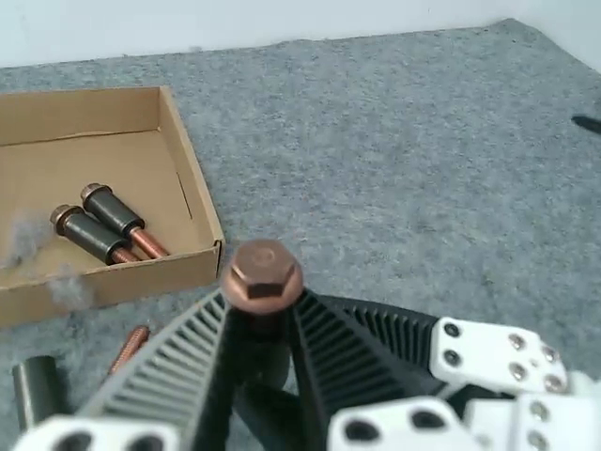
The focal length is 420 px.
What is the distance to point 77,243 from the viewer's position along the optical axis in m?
0.291

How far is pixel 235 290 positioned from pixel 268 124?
326 millimetres

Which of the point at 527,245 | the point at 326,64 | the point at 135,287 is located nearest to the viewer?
the point at 135,287

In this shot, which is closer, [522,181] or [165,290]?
[165,290]

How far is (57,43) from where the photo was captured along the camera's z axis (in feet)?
1.426

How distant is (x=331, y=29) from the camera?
56.5 centimetres

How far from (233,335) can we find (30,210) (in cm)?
28.2

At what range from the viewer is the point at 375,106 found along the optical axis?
1.503 feet

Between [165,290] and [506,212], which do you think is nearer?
[165,290]

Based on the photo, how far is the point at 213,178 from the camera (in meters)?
0.366

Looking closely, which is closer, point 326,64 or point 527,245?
point 527,245

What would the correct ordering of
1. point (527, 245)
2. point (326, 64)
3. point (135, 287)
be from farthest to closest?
point (326, 64)
point (527, 245)
point (135, 287)

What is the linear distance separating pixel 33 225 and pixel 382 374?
0.308m

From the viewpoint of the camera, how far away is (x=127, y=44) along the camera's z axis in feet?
1.531

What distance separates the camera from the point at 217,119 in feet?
1.354

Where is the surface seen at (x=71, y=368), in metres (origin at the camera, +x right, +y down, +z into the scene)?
(-0.126, 0.077, 0.235)

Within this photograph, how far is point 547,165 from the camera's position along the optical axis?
1.422 ft

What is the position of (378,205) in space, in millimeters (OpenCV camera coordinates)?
(69, -22, 368)

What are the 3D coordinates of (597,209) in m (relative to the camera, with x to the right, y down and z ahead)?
(0.283, -0.019, 0.404)

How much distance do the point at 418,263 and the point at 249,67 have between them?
29.3 centimetres

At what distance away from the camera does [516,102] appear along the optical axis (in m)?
0.500

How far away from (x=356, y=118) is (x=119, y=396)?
0.400 metres

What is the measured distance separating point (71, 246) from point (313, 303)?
25.1 centimetres
